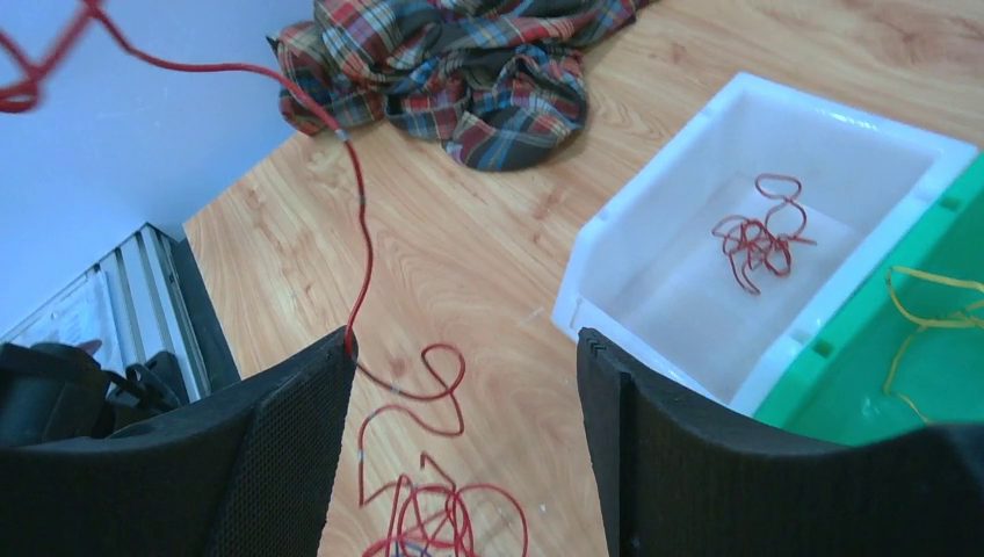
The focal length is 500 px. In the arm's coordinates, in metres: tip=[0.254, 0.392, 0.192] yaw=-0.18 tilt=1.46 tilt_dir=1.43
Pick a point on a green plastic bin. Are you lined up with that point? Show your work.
Green plastic bin: pixel (945, 388)
Going straight down, the gripper lands at: (577, 468)
Offset right in the image ≈ 0.189 m
Offset up in the image ≈ 0.024 m
Image right, in the arm's axes = (cos(yaw), sin(yaw)) = (cos(-0.18), sin(-0.18)) = (0.984, -0.179)
Image up, in the arm's axes = (-sin(yaw), cos(yaw)) = (0.179, 0.984)
Move = offset right × image right + offset up × image up = 0.189 × (0.984, -0.179) + 0.024 × (0.179, 0.984) = (0.190, -0.010) m
Target = tip + move = (0.254, 0.392) + (0.190, -0.010) = (0.444, 0.382) m
Length of the move = √(0.190² + (-0.010)²) = 0.190 m
Lined up (within 0.02 m)? 0.190 ≥ 0.02, so no
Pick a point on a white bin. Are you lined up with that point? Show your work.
White bin: pixel (650, 289)
Going straight down, the gripper lands at: (577, 468)
Offset right in the image ≈ 0.059 m
Offset up in the image ≈ 0.107 m
Image right, in the arm's axes = (cos(yaw), sin(yaw)) = (cos(-0.18), sin(-0.18)) = (0.984, -0.179)
Image up, in the arm's axes = (-sin(yaw), cos(yaw)) = (0.179, 0.984)
Move = offset right × image right + offset up × image up = 0.059 × (0.984, -0.179) + 0.107 × (0.179, 0.984) = (0.077, 0.095) m
Target = tip + move = (0.254, 0.392) + (0.077, 0.095) = (0.331, 0.487) m
Length of the move = √(0.077² + 0.095²) = 0.122 m
Lined up (within 0.02 m)? 0.122 ≥ 0.02, so no
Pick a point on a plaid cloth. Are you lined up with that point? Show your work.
Plaid cloth: pixel (460, 69)
Going straight down, the gripper lands at: (577, 468)
Offset right in the image ≈ -0.062 m
Offset up in the image ≈ 0.322 m
Image right, in the arm's axes = (cos(yaw), sin(yaw)) = (cos(-0.18), sin(-0.18)) = (0.984, -0.179)
Image up, in the arm's axes = (-sin(yaw), cos(yaw)) = (0.179, 0.984)
Move = offset right × image right + offset up × image up = -0.062 × (0.984, -0.179) + 0.322 × (0.179, 0.984) = (-0.003, 0.328) m
Target = tip + move = (0.254, 0.392) + (-0.003, 0.328) = (0.251, 0.720) m
Length of the move = √((-0.003)² + 0.328²) = 0.328 m
Lined up (within 0.02 m)? 0.328 ≥ 0.02, so no
